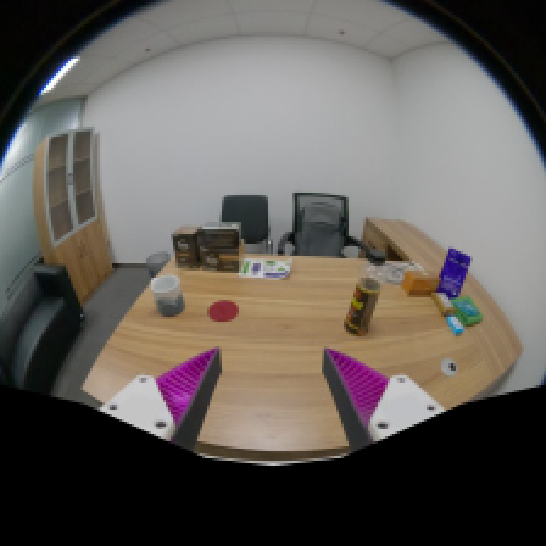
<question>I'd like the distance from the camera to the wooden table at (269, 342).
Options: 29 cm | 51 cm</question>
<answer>51 cm</answer>
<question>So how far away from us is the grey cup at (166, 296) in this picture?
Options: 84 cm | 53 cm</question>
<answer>53 cm</answer>
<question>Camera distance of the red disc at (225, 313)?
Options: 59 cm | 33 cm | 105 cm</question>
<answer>59 cm</answer>
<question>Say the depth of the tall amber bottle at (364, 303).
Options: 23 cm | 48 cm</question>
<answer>48 cm</answer>
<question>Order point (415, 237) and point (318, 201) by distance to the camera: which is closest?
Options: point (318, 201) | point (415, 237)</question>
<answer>point (415, 237)</answer>
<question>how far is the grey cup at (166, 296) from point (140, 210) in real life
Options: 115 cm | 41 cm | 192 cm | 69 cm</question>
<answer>192 cm</answer>
